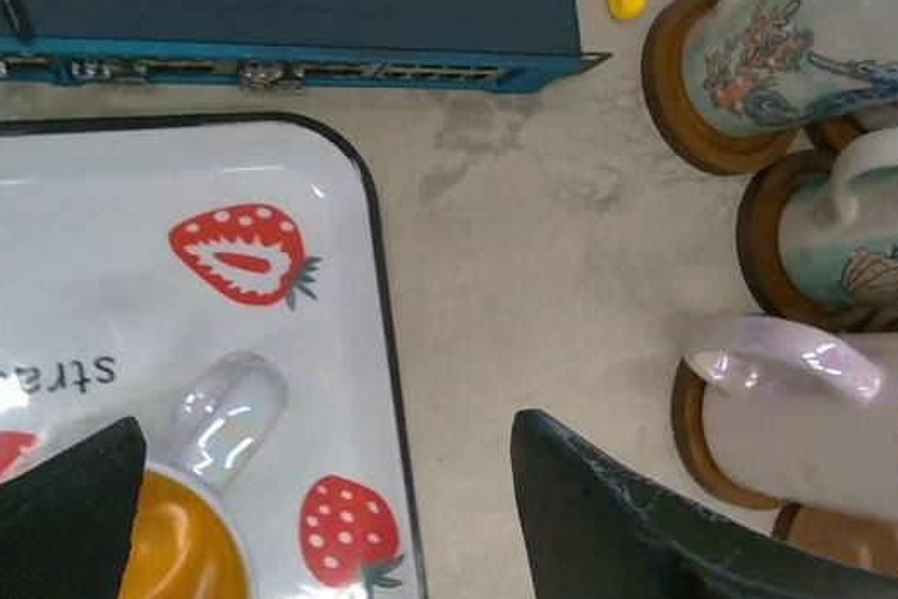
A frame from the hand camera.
<question>As the wrist camera sees it, which direction, left or right, takes the gripper away from contact with the cream mug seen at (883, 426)?</question>
<answer>left</answer>
<question>Should a stitched panorama frame go on the right or left edge to reveal more space on the cream mug's side of the gripper?</question>
<answer>right</answer>
